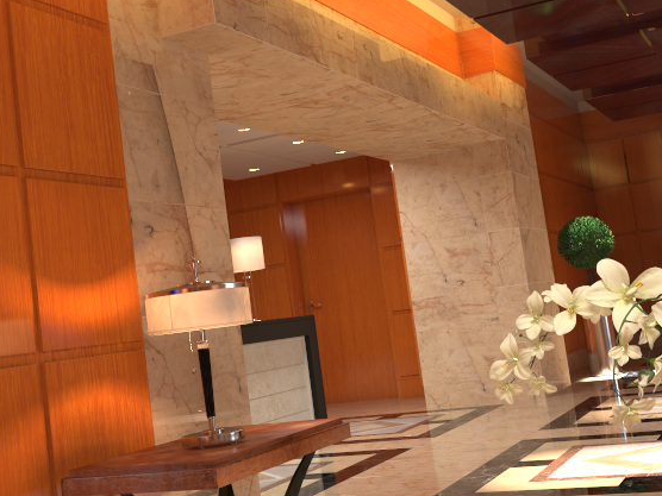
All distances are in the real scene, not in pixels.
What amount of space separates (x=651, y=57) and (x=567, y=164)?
529 centimetres

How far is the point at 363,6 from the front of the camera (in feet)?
29.0

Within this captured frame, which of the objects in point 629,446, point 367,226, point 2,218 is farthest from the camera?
point 367,226

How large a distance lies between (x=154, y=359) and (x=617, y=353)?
387cm

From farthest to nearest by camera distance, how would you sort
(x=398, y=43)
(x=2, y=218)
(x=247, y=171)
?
(x=247, y=171)
(x=398, y=43)
(x=2, y=218)

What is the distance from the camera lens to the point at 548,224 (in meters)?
14.1

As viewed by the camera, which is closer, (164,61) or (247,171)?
(164,61)

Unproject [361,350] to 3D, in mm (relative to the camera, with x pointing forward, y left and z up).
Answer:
(13721, -388, -1317)

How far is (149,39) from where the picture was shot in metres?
5.68

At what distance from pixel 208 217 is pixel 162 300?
168 cm

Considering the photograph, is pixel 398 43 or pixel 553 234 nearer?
pixel 398 43

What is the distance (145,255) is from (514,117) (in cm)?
730

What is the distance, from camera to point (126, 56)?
545cm

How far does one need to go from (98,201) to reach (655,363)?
12.1 feet

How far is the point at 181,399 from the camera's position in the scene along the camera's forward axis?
5.47 meters

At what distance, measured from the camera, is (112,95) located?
205 inches

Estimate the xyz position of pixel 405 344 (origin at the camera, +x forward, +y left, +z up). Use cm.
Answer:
(1310, -91, -118)

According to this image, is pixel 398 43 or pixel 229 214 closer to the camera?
pixel 398 43

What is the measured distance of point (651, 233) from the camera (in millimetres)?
17330

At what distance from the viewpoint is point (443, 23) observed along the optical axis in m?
11.1

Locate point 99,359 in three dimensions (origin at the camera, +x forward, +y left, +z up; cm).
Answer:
(481, 106, -51)

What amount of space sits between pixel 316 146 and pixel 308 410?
9.31 feet

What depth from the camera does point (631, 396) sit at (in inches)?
401
